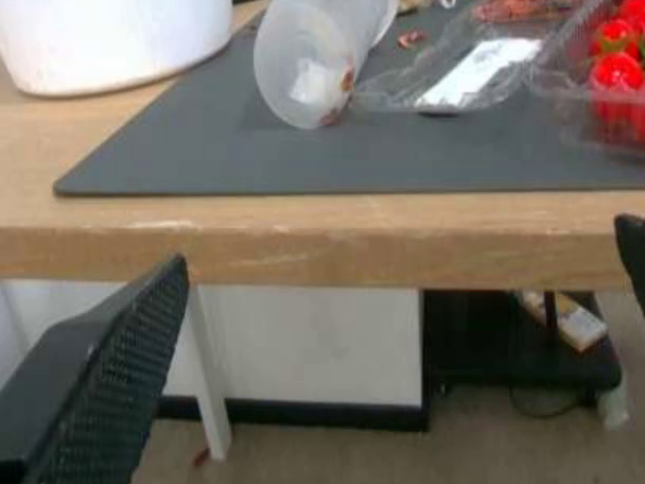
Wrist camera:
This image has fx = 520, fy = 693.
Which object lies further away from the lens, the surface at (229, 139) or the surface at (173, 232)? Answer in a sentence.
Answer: My answer is the surface at (229, 139).
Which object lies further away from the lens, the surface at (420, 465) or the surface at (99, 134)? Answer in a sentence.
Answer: My answer is the surface at (420, 465).
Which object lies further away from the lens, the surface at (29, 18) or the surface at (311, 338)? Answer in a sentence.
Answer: My answer is the surface at (311, 338).
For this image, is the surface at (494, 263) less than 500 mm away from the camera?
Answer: yes
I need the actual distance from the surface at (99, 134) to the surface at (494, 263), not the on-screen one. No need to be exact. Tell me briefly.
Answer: About 263 mm, straight-line.
